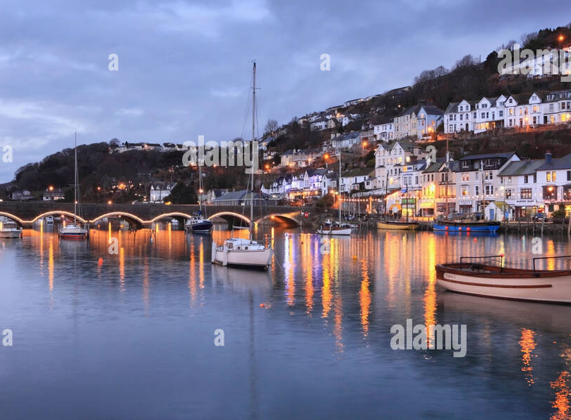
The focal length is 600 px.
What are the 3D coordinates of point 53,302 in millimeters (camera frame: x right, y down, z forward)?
(-12719, 5097, 31721)

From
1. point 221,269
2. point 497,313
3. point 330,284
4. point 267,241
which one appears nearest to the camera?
point 497,313

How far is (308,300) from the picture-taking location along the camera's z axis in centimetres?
3336

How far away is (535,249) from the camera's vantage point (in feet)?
209

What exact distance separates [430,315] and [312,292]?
8.69m

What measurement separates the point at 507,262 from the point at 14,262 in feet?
138

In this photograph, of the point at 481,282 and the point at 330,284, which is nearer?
the point at 481,282

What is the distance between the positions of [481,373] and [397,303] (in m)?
12.8

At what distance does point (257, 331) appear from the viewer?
25335mm

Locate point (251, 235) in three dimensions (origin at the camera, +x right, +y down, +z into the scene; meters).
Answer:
(-2.76, 2.03, 47.66)

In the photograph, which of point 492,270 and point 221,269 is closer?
point 492,270

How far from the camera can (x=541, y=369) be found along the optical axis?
20396 millimetres

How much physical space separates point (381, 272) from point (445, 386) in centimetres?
2730

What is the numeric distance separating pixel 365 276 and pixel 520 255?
850 inches

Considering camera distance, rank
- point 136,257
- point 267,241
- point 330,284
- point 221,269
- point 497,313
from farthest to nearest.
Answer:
point 267,241 → point 136,257 → point 221,269 → point 330,284 → point 497,313

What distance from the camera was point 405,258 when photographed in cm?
5652

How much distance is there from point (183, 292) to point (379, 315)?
1269 cm

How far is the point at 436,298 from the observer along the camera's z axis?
111 ft

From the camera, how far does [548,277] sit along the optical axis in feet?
104

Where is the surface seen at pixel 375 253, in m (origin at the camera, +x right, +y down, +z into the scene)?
(8.97, 4.33, 61.79)

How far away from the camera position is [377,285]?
39.0 metres

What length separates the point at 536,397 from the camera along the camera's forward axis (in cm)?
1753

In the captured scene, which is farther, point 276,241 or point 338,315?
point 276,241
